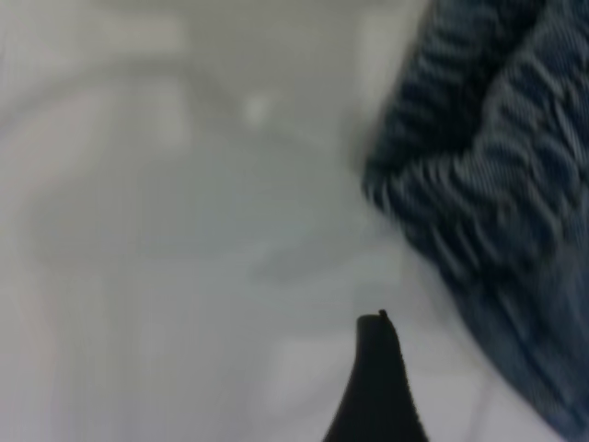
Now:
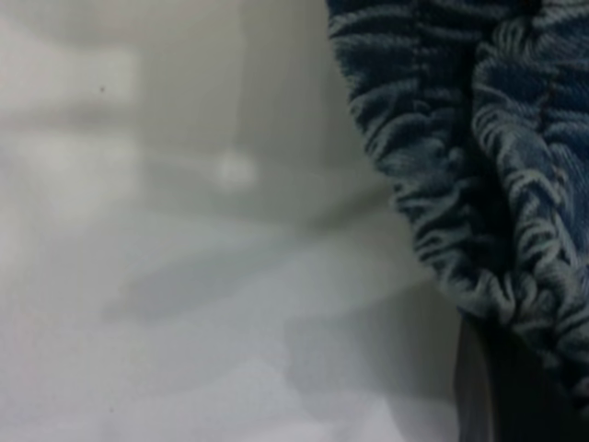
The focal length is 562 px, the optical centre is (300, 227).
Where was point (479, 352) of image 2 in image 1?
on the gripper
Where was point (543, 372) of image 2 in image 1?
on the gripper
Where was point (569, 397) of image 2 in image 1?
on the gripper
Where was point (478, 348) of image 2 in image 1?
on the gripper
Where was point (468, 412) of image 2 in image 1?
on the gripper
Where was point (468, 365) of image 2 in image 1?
on the gripper
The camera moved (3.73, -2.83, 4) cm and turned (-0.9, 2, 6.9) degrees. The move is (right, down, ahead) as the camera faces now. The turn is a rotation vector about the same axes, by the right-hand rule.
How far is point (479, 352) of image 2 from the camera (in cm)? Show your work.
In image 1: it moves with the camera, so can't triangulate
Estimated depth ≈ 11.0 cm
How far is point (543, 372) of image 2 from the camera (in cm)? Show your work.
In image 1: it moves with the camera, so can't triangulate
Estimated depth ≈ 10.2 cm
